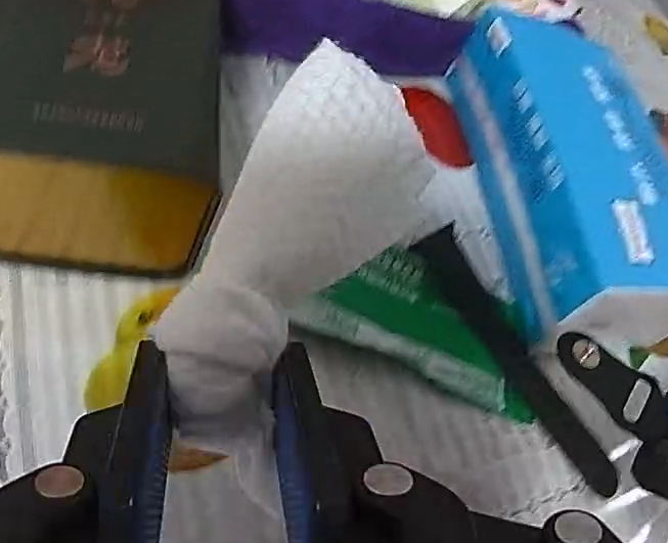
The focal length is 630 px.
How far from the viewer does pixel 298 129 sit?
0.118m

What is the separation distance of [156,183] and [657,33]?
21.21 inches

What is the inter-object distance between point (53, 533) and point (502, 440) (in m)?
0.191

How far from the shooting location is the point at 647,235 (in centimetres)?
23.2

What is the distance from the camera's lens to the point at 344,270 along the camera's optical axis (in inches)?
4.97

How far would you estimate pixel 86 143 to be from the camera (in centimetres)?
15.3

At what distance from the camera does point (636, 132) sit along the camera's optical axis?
26.6 centimetres

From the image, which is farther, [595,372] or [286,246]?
[595,372]

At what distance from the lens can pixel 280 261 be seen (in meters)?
0.115

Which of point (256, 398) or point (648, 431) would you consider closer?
point (256, 398)

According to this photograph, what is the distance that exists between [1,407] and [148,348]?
0.304 feet

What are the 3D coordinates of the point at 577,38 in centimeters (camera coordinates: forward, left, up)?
(29.4, -13.1, 11.5)

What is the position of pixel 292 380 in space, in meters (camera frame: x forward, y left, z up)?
(0.107, 0.007, -0.019)

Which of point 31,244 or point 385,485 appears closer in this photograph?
point 385,485

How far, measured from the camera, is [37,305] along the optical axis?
0.189 metres

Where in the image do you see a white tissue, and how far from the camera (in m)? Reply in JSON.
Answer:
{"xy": [312, 187], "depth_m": 0.117}

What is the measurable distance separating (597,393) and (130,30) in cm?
18.1

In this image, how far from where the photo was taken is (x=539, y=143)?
25.1 centimetres
